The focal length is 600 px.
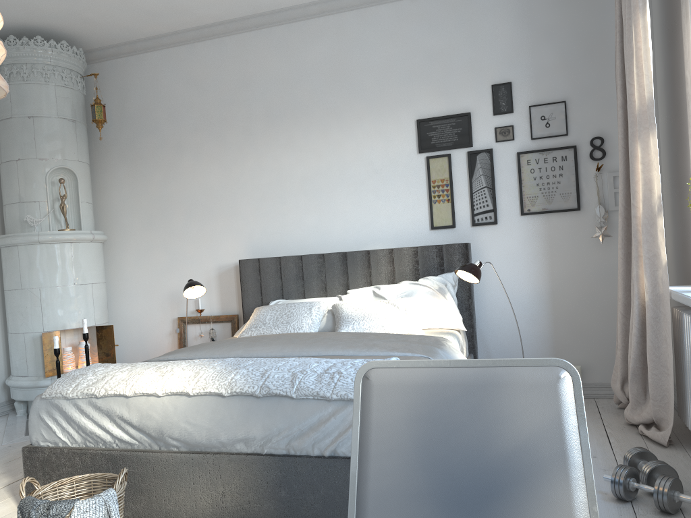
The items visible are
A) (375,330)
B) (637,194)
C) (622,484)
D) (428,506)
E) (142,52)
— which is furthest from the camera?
(142,52)

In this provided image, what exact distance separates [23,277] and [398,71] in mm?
3025

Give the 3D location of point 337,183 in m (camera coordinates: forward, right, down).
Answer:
(4.32, -0.06, -0.62)

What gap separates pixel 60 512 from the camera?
1.84 meters

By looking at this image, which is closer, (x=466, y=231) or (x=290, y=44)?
(x=466, y=231)

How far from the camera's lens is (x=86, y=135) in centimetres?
464

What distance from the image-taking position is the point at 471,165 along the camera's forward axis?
158 inches

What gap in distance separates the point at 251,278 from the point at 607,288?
7.96 feet

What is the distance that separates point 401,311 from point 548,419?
2.47 meters

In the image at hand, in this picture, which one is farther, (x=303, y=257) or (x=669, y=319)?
(x=303, y=257)

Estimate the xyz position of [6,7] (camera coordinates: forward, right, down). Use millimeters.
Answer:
(3955, -2241, -1739)

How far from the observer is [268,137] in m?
4.47

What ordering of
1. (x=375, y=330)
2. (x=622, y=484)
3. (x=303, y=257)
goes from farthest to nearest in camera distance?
(x=303, y=257) → (x=375, y=330) → (x=622, y=484)

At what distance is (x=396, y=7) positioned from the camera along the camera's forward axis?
4.14 meters

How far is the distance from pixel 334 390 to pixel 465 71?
275 centimetres

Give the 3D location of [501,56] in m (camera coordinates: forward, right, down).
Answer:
(3.94, 1.03, -1.40)

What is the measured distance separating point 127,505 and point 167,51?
3.59m

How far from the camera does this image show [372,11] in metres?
4.19

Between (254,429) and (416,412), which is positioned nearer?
(416,412)

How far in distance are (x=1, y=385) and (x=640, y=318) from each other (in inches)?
175

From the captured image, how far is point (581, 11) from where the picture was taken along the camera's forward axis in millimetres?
3779

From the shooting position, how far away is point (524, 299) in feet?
13.0

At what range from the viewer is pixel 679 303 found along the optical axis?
11.2 feet
